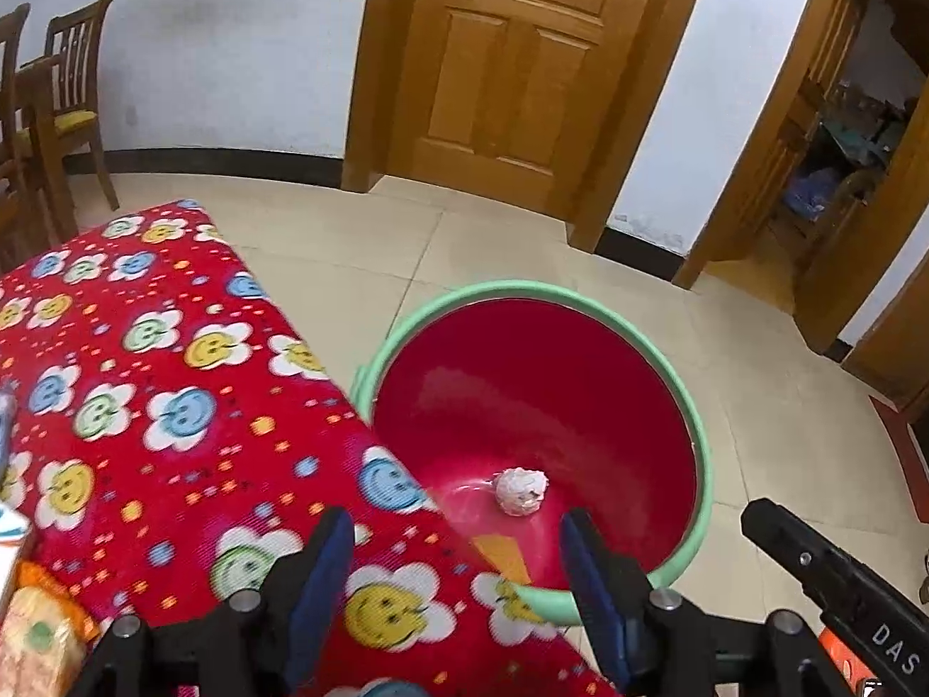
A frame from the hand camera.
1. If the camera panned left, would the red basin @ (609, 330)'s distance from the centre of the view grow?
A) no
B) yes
B
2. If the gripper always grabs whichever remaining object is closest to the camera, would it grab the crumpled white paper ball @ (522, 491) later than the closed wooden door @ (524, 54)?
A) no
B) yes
A
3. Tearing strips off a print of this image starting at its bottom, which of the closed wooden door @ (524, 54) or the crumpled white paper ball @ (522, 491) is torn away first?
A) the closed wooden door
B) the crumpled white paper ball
B
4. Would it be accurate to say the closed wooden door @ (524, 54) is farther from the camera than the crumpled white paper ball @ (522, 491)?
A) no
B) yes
B
